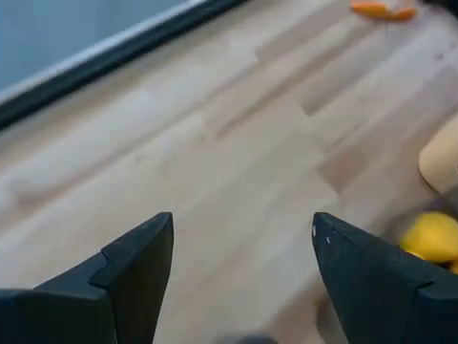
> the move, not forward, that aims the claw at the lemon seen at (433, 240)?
Before approaching the lemon seen at (433, 240), the arm must first move 199 mm right and 107 mm down.
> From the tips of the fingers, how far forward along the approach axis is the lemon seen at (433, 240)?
Only counting the approach direction, the lemon seen at (433, 240) is forward of the fingertip plane by 164 mm.
